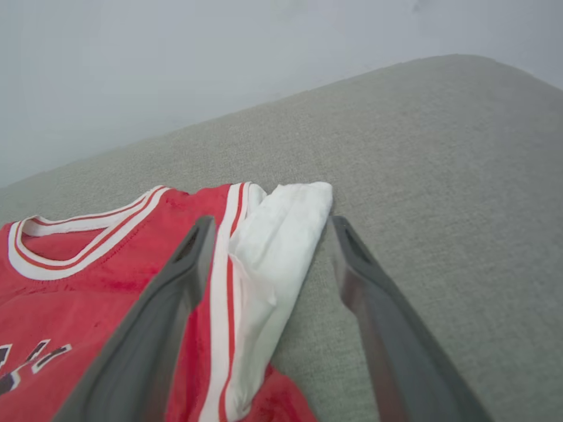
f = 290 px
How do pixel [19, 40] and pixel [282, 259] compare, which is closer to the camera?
pixel [282, 259]
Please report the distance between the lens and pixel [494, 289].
approx. 15.0 cm
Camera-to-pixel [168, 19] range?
approx. 42.3 cm
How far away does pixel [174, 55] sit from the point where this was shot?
approx. 45.8 cm
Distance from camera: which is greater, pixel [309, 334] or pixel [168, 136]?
pixel [168, 136]
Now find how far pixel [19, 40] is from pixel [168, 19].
approx. 23.4 cm
